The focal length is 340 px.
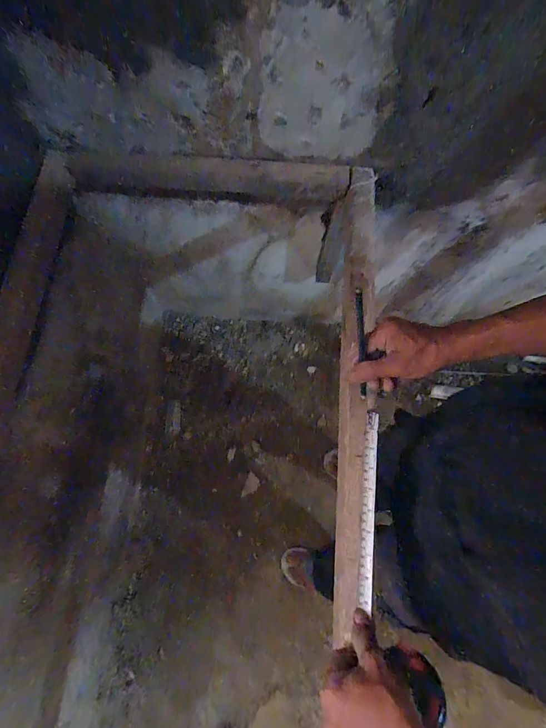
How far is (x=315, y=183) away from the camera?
0.625m

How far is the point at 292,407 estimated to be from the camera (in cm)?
124.4

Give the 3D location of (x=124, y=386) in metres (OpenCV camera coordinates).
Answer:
(-0.514, 0.078, 1.187)

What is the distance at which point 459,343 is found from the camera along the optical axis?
1.257 ft

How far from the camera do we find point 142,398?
1.201m

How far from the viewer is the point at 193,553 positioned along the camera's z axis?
1.128 metres

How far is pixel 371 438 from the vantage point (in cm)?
45.1

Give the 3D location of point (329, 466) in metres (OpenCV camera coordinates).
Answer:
(0.181, 0.330, 1.104)

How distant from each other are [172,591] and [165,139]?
1243mm

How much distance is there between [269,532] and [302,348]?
0.643 meters

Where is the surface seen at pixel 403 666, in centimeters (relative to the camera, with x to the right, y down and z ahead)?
(13.0, 30.0, 34.0)

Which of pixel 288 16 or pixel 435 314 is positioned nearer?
pixel 288 16

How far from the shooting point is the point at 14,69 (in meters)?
0.518

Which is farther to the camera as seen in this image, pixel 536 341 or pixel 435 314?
pixel 435 314

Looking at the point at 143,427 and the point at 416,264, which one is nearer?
the point at 416,264

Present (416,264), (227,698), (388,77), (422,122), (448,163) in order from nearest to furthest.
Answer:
(388,77) → (422,122) → (448,163) → (416,264) → (227,698)

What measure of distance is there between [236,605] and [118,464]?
591mm

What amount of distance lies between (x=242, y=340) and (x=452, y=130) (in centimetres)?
89.5

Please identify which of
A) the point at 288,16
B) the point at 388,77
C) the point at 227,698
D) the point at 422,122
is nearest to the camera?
the point at 288,16

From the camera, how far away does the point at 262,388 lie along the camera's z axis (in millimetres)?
1254

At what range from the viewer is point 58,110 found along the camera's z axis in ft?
1.880

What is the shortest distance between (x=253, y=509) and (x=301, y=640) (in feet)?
1.312

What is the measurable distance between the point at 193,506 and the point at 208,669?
1.585 feet
